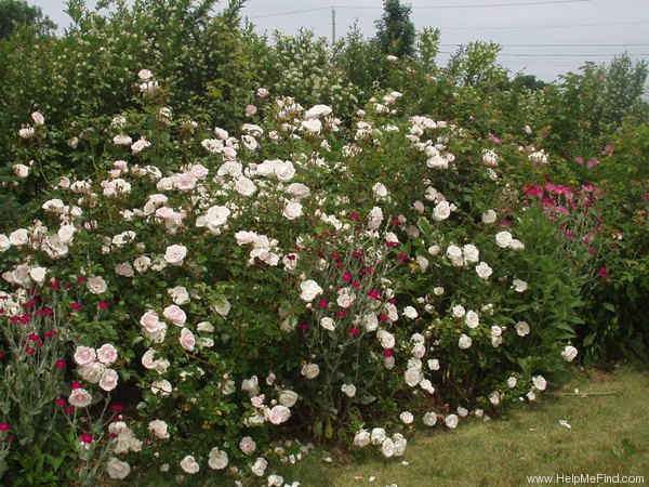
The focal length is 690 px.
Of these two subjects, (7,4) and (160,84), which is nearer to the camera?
(160,84)

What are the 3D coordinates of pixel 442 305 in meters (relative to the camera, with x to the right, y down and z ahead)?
(0.79, 0.41, 4.58)

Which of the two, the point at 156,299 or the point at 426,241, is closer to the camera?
the point at 156,299

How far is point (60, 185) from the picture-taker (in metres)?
4.21

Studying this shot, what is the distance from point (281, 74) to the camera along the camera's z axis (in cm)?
744

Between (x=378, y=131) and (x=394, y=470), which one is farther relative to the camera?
(x=378, y=131)

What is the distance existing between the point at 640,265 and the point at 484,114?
211cm

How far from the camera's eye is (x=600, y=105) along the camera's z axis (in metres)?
10.8

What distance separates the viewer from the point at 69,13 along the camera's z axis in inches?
263

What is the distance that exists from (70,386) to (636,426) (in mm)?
3375

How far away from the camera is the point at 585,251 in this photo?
5.11 m

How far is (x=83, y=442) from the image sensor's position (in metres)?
2.81

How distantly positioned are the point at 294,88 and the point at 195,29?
1.15 metres

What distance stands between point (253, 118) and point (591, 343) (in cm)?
331

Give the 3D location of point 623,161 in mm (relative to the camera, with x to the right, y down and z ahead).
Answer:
(2681, -732, 6180)

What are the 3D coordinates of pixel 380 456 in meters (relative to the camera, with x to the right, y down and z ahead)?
(0.31, 1.17, 3.80)

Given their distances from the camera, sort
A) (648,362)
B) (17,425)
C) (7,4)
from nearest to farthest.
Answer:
(17,425) < (648,362) < (7,4)

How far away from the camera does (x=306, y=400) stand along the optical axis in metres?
3.77

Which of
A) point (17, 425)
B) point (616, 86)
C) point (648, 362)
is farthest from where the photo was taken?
point (616, 86)

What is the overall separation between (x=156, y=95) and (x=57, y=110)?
122cm

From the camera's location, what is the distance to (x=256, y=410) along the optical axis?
3.42 m

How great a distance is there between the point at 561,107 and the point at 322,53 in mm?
2795

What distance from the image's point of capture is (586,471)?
371 centimetres
